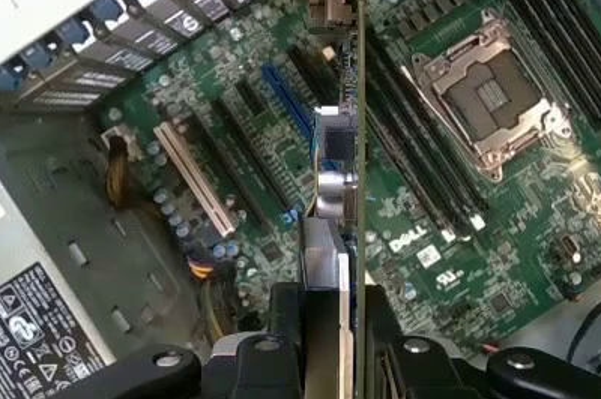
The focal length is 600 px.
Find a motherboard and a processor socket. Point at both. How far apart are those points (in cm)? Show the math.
Motherboard: at (531, 167), depth ≈ 39.6 cm
Processor socket: at (481, 87), depth ≈ 39.5 cm
Gap in the image plane ≈ 6.3 cm
Depth gap = 39.6 - 39.5 = 0.1 cm
Straight-line distance = sqrt(gap in the image plane^2 + depth gap^2) = sqrt(6.3^2 + 0.1^2) = 6.3 cm
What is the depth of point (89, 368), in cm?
26.1
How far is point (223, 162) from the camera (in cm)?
39.7
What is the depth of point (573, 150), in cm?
39.5
